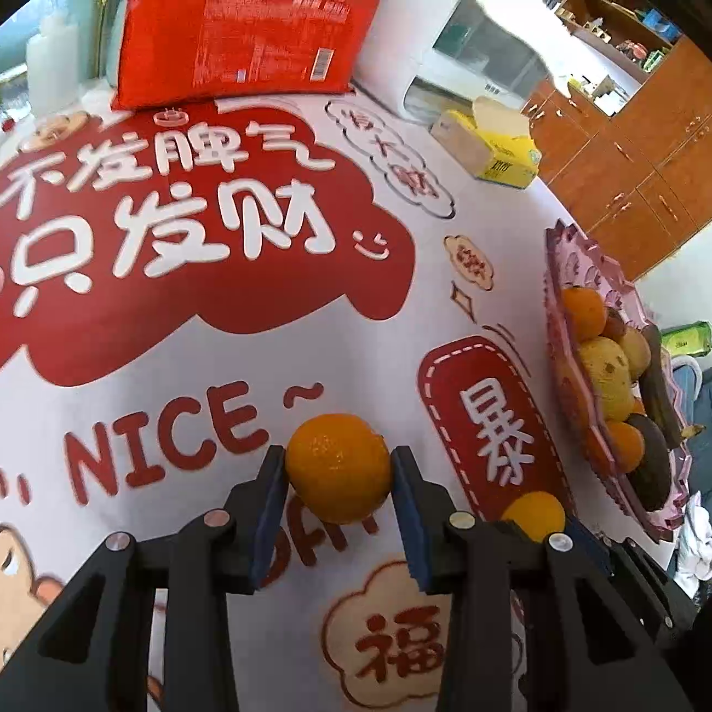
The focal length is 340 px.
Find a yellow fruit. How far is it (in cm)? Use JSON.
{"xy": [337, 460], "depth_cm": 10.5}
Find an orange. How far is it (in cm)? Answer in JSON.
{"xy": [583, 305], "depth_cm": 17.8}
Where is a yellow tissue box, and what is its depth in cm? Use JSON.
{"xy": [495, 147], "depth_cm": 29.5}
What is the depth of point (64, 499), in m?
0.099
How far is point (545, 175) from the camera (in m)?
1.341
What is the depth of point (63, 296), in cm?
13.0
